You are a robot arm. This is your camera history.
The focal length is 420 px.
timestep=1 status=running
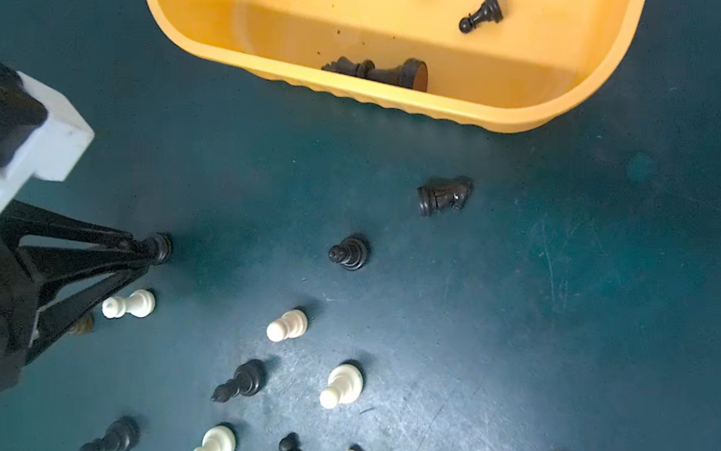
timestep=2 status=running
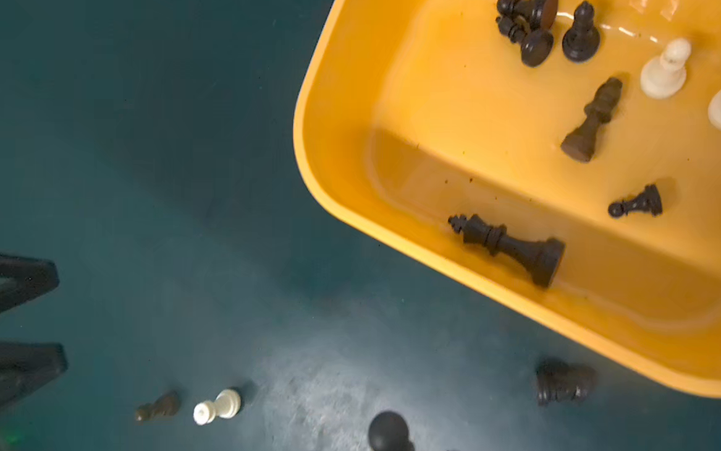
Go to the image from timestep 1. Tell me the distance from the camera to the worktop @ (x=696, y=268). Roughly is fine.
Approximately 21 centimeters
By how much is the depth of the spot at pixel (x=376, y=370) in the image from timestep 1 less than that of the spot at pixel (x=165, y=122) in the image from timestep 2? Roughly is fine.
10 centimeters
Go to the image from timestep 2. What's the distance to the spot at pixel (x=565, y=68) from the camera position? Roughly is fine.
Approximately 24 centimeters
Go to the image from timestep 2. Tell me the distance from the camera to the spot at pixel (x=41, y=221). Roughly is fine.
Approximately 40 centimeters
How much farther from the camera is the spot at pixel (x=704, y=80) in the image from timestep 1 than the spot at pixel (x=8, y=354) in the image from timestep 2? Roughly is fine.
4 centimeters
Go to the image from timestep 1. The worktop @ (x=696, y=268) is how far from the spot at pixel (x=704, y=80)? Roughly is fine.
Approximately 9 centimeters
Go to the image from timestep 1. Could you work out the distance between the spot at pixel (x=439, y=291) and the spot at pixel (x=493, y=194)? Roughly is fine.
Approximately 6 centimeters
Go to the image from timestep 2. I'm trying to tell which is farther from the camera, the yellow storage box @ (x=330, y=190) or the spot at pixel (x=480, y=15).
The spot at pixel (x=480, y=15)
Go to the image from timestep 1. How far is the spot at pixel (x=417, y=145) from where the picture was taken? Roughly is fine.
Approximately 26 centimeters
